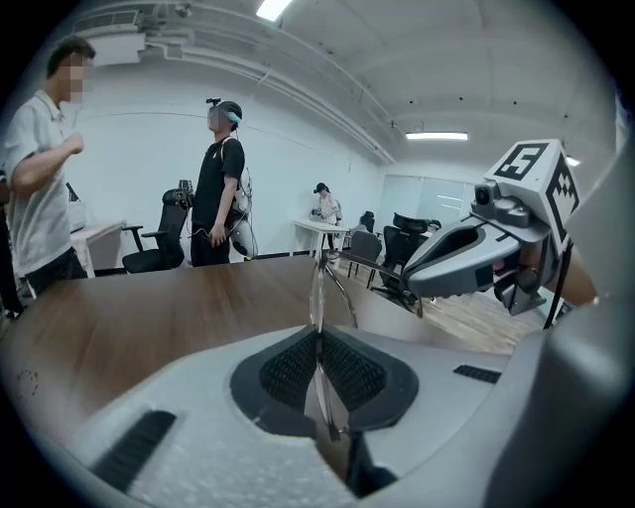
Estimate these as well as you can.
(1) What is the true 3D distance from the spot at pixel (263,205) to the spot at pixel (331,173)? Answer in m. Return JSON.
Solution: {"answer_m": 1.62}
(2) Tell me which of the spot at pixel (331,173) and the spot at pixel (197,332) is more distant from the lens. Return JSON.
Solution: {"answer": "spot at pixel (331,173)"}
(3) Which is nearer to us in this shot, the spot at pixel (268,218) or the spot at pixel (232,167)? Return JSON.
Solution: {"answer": "spot at pixel (232,167)"}
